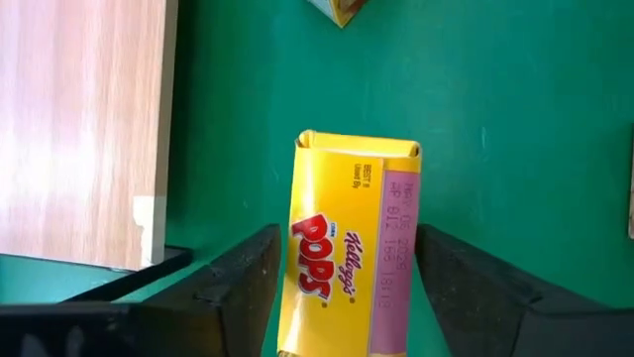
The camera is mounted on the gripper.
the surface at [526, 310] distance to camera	5.7 centimetres
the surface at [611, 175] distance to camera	19.6 centimetres
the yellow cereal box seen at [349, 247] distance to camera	9.6 centimetres
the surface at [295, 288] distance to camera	9.9 centimetres
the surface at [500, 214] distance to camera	20.7 centimetres
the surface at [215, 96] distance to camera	23.9 centimetres
